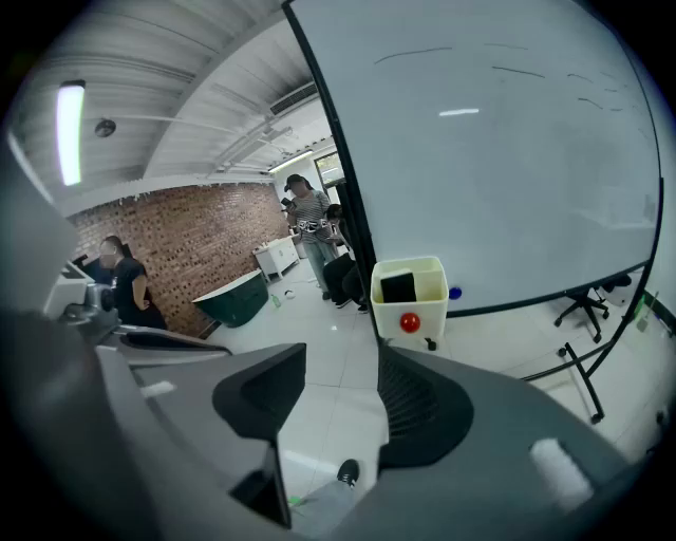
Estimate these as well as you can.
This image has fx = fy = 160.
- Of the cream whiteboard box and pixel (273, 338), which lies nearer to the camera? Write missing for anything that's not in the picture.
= cream whiteboard box
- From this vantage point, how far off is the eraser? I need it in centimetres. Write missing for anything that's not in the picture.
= 26.1
